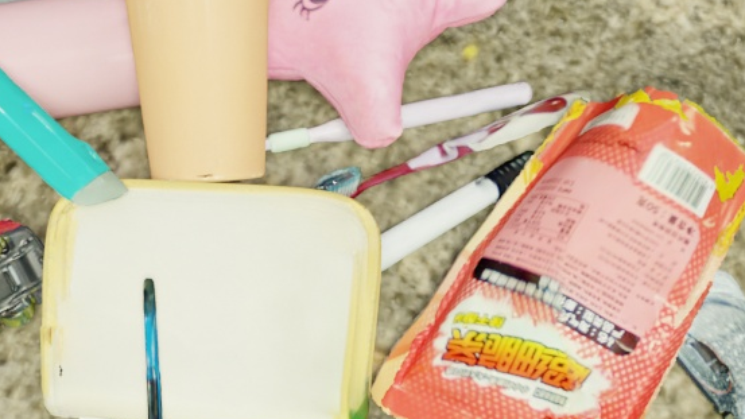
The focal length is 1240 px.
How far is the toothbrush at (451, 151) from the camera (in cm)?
66.4
